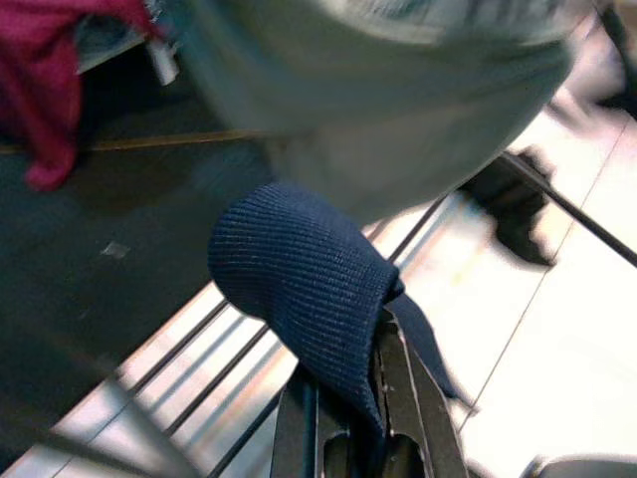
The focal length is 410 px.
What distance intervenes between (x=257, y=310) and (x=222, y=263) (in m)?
0.01

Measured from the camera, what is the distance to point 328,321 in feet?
0.23

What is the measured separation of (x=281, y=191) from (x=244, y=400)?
2.725ft

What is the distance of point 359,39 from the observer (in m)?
0.21

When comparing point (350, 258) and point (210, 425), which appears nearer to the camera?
point (350, 258)

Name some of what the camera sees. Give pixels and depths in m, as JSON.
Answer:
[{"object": "navy garment", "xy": [310, 300], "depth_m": 0.073}]

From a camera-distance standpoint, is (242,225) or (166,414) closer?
(242,225)

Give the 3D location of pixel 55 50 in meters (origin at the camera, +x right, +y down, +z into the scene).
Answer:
(-0.678, -0.479, 1.016)

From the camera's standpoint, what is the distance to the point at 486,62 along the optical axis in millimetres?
201

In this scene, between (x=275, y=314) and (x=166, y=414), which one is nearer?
(x=275, y=314)

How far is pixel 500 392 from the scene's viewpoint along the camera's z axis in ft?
2.73

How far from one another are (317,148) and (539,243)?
3.015 ft

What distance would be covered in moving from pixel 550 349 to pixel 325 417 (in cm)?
98.4

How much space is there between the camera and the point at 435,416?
6.9cm

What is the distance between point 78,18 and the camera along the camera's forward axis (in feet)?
3.34

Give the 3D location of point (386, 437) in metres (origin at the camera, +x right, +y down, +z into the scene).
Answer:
(0.010, 0.032, 0.065)

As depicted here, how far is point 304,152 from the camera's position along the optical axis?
298 mm

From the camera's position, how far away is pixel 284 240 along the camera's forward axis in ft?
0.26
